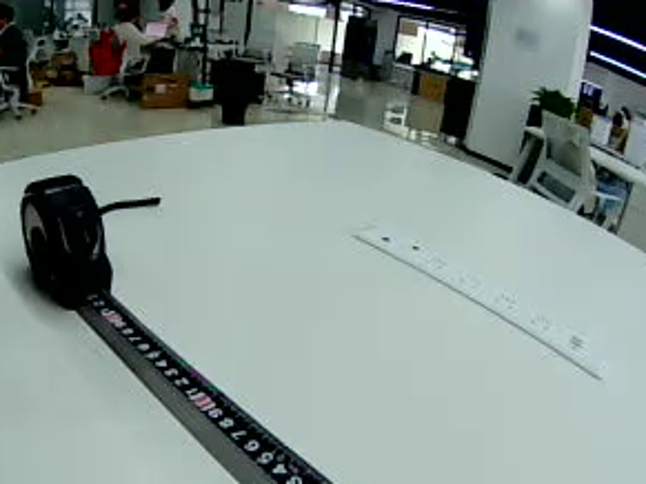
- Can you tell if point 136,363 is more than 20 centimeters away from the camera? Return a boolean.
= true
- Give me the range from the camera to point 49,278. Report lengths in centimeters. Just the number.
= 29.8
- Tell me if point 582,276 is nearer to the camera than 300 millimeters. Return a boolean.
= false
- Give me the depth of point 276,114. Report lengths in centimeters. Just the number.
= 475.6
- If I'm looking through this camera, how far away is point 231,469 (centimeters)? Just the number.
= 20.9
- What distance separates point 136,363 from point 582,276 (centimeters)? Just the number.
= 56.6
